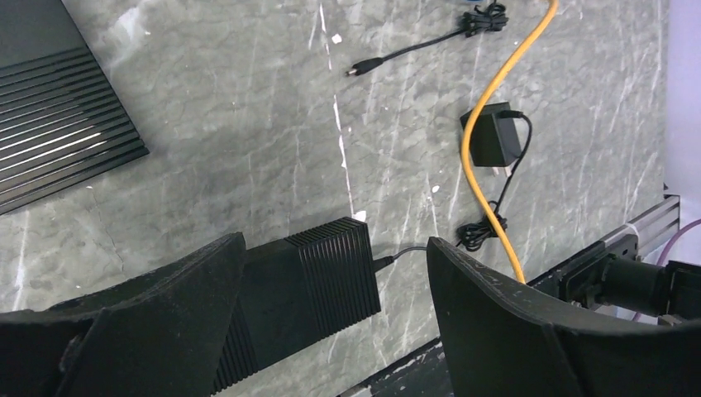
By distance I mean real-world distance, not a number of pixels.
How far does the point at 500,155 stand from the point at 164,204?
9.96 inches

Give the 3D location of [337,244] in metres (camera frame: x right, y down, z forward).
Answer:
(-0.007, 0.027, 0.225)

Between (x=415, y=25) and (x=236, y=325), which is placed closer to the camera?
(x=236, y=325)

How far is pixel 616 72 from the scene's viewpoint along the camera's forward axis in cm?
45.7

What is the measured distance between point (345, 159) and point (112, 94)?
142 millimetres

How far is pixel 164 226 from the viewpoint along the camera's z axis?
196 mm

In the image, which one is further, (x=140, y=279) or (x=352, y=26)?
(x=352, y=26)

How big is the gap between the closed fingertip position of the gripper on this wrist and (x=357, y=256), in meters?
0.087

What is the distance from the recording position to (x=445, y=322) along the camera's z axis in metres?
0.121

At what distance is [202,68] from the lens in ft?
0.651

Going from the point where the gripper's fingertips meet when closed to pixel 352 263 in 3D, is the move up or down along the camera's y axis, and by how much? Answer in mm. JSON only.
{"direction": "down", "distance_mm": 23}

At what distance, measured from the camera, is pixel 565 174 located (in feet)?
1.358

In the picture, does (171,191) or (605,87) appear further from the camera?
(605,87)

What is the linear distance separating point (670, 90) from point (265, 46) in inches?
26.01

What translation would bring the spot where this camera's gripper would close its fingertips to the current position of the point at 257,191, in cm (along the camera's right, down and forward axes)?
(-5.1, -2.3, 7.3)

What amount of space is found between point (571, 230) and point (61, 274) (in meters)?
0.489

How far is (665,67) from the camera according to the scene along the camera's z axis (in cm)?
54.0

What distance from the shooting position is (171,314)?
0.089 meters

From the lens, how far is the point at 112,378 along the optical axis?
68mm

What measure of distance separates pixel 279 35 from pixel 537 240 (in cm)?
34.1

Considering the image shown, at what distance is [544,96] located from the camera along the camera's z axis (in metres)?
0.376

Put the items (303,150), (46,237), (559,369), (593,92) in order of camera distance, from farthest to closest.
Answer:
(593,92), (303,150), (46,237), (559,369)

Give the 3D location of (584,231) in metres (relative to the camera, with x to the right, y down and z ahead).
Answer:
(0.299, 0.039, 0.451)

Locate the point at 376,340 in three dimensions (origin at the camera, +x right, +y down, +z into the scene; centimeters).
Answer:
(2.2, 11.2, 28.5)

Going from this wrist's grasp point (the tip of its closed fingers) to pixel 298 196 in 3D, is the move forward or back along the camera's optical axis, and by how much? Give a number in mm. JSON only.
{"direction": "forward", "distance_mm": 88}

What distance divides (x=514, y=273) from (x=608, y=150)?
0.771ft

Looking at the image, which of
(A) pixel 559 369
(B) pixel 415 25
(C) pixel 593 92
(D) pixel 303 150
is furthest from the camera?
(C) pixel 593 92
